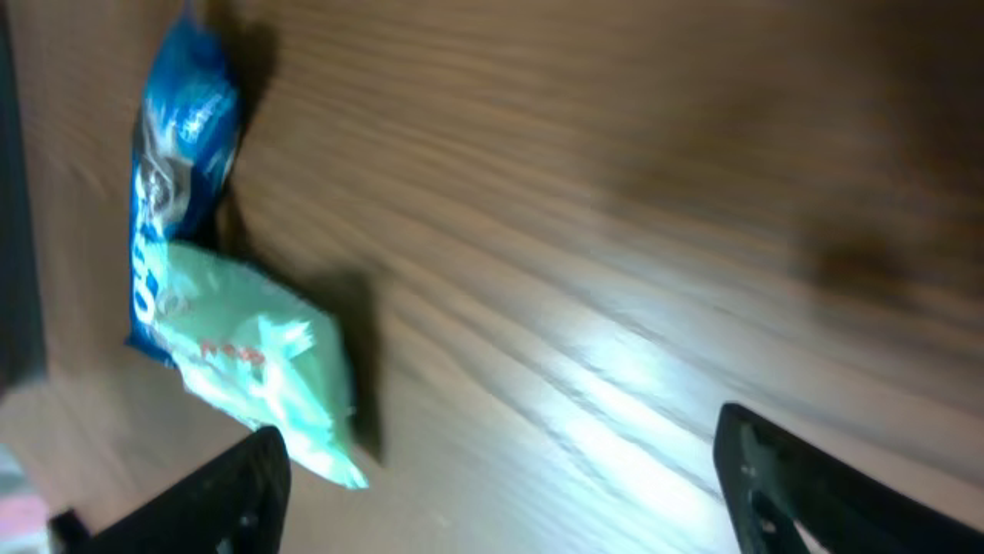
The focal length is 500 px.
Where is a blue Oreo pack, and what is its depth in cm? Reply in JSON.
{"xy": [186, 130], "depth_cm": 19.8}
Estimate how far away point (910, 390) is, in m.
0.106
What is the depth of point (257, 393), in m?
0.189
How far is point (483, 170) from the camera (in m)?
0.156
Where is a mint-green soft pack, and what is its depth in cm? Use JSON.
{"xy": [251, 340], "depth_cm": 19.2}
